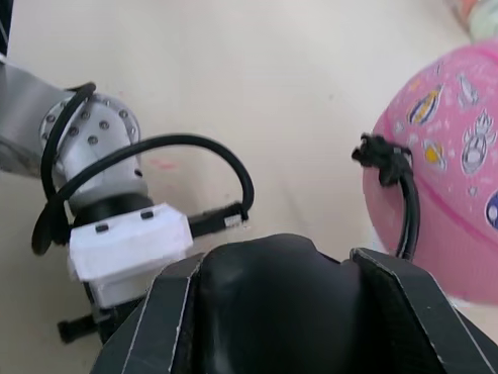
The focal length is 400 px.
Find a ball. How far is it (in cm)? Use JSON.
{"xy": [480, 118], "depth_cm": 20.7}
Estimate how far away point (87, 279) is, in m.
0.165
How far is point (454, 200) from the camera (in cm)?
21.2
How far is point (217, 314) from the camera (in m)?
0.073
